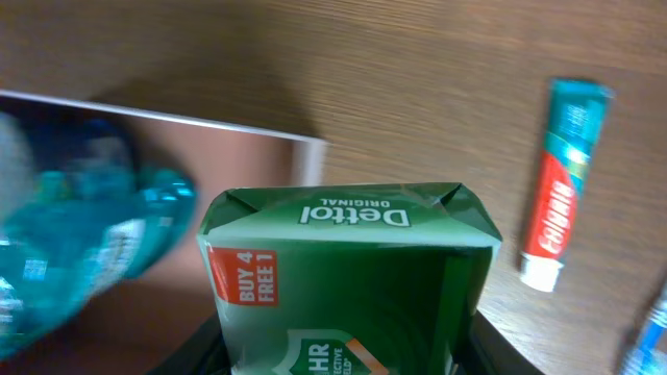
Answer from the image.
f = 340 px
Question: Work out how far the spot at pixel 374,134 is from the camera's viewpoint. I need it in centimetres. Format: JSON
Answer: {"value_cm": 25.1}

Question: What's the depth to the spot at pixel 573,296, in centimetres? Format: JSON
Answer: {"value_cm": 25.7}

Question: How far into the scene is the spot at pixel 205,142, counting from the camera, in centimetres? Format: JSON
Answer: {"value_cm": 25.6}

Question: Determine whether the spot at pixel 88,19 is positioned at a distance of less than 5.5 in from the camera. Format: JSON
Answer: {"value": false}

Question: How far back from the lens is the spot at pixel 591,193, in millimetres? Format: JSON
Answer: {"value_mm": 247}

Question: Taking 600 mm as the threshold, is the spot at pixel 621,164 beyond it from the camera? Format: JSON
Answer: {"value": false}

